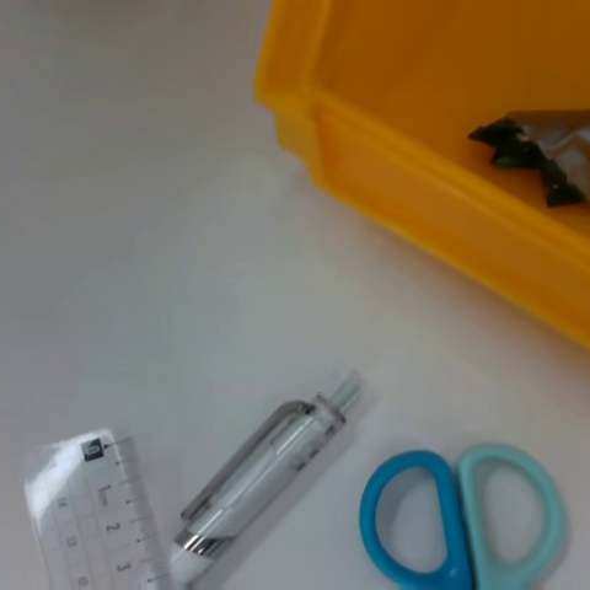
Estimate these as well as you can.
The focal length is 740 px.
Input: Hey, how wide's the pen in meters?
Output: 0.016
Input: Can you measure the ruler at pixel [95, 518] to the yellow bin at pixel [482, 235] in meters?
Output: 0.122
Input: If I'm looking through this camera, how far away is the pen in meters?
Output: 0.197
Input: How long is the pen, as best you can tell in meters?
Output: 0.069
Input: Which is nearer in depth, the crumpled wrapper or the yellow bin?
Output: yellow bin
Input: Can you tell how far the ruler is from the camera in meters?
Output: 0.196
